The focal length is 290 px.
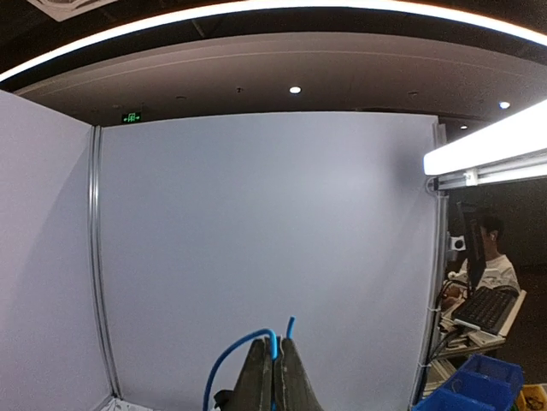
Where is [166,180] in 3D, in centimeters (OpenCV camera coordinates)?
(-30.4, -6.2, 80.7)

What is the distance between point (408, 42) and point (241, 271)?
2.391m

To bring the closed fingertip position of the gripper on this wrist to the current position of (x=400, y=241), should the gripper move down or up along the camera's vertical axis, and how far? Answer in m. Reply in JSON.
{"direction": "down", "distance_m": 0.054}

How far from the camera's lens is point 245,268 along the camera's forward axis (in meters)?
0.776

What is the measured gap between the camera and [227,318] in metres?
0.779

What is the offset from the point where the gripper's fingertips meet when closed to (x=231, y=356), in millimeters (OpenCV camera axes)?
(-119, 406, 683)

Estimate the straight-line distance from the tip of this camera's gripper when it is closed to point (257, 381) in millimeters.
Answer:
27

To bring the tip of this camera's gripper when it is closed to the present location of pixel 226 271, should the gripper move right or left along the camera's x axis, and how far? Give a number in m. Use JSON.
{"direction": "left", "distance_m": 0.122}

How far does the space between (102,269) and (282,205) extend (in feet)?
2.045

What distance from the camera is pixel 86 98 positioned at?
9.365ft

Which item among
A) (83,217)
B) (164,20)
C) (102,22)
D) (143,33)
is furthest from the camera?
(143,33)

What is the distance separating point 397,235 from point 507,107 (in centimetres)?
348.3

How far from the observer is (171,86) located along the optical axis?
110.55 inches

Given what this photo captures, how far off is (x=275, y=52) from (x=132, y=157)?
1966 mm

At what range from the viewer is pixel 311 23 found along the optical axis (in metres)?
2.144

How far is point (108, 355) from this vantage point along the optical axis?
81.2 cm

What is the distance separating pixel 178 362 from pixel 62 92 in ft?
10.905

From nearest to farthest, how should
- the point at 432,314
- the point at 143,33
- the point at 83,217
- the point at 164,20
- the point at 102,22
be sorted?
1. the point at 432,314
2. the point at 83,217
3. the point at 164,20
4. the point at 102,22
5. the point at 143,33

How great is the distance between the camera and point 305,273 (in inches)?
29.82

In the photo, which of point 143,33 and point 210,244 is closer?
point 210,244

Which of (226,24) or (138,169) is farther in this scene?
(226,24)

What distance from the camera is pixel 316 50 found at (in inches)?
91.31

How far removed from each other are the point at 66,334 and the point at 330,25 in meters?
2.640

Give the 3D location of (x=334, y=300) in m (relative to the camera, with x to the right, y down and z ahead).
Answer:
(0.172, 0.268, 0.746)

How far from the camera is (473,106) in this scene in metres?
2.864

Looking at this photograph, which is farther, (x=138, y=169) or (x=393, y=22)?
(x=393, y=22)

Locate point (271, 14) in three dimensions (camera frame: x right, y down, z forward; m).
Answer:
(0.002, -1.574, 2.120)
